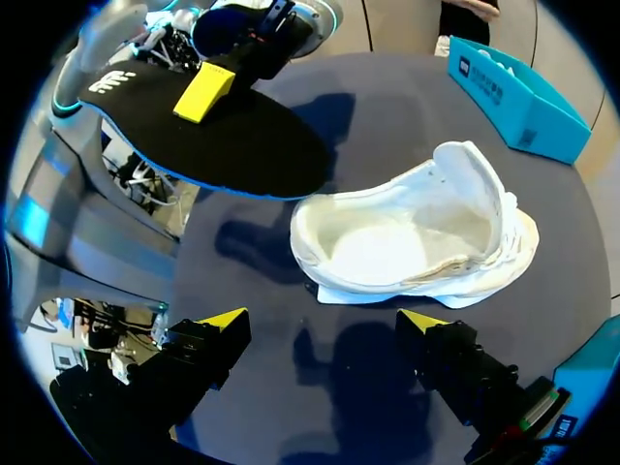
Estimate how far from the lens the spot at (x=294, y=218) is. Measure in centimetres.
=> The depth is 13.4 cm.
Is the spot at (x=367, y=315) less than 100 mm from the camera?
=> no
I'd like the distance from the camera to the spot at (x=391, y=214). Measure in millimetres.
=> I'd say 191 mm.
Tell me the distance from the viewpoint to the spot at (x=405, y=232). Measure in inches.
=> Its depth is about 7.8 in.
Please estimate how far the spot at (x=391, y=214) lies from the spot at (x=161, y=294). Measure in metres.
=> Best guess: 0.730 m.
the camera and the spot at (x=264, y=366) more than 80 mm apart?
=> yes
